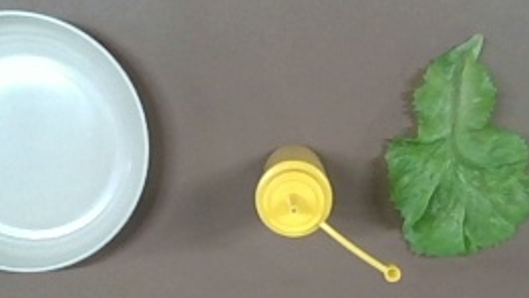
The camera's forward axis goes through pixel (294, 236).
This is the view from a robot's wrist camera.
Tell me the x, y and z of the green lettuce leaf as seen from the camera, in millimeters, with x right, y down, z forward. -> 131, -38, 609
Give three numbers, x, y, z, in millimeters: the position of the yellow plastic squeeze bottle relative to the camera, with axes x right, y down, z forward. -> 1, -25, 469
